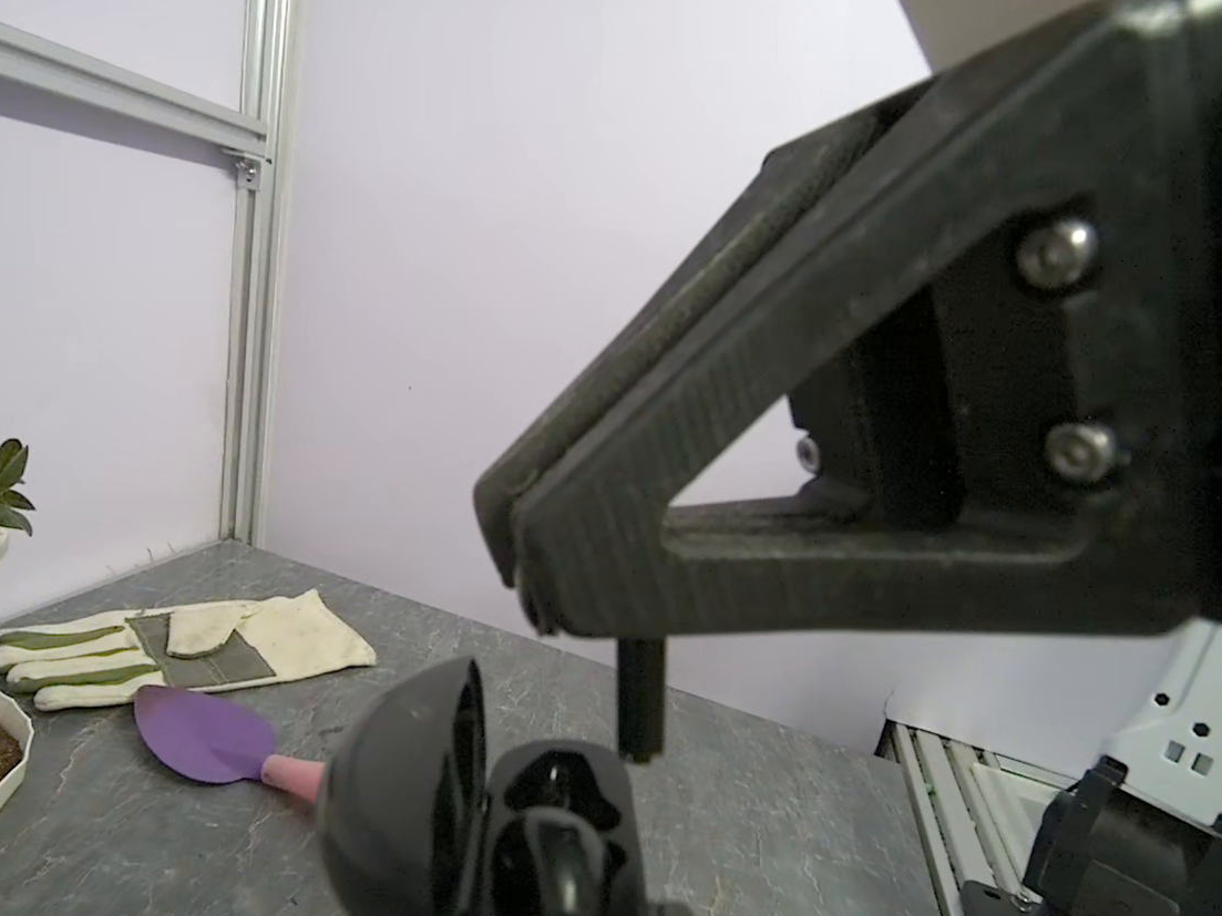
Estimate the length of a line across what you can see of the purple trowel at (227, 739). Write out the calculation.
True span ~ 5.5 cm
Edge pixels: (217, 784), (235, 705)
Span in the image = sqrt((235 - 217)**2 + (784 - 705)**2) = 81 px
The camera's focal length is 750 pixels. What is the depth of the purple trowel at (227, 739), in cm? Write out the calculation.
Depth = focal length * true span / span in the image = 750 * 5.5 / 81 = 50.9 cm
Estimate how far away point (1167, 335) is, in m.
0.078
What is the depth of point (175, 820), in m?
0.429
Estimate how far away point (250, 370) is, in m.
0.815
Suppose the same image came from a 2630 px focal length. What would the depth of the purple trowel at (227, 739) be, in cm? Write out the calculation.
Depth = focal length * true span / span in the image = 2630 * 5.5 / 81 = 178.6 cm
